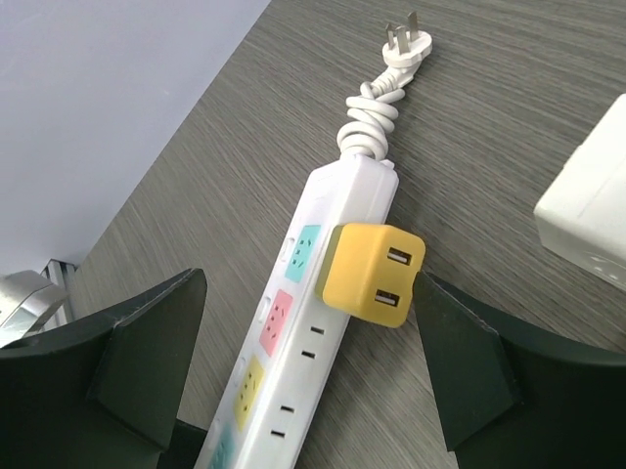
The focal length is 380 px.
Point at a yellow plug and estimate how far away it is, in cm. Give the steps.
Location: (370, 276)
Edge pixels: (356, 317), (384, 224)
Apparent size = sqrt((384 - 356)^2 + (317 - 224)^2) = 97 px
Physical size ≈ 4.0 cm
Depth = focal length * physical size / apparent size = 380 * 4.0 / 97 = 15.7 cm
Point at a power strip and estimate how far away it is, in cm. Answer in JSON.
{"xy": [298, 381], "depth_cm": 19.5}
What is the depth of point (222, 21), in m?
0.44
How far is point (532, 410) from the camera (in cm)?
6.8
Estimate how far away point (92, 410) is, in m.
0.07
